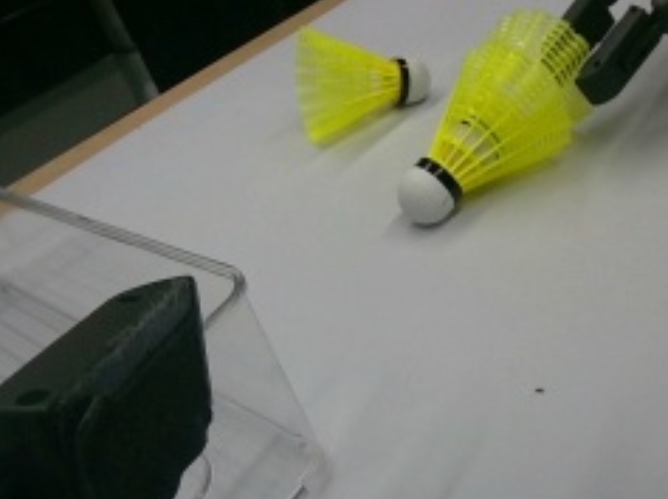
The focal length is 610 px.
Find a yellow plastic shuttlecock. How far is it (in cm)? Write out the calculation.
Pixel: (359, 83)
Opposite edges: (297, 85), (427, 85)
Size in pixels = 427 - 297 = 130 px
Actual size ≈ 8.0 cm
Depth = focal length · actual size / size in pixels = 610 · 8.0 / 130 = 37.5 cm
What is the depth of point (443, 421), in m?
0.205
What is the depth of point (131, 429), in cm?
7.6
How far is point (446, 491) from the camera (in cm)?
18.5
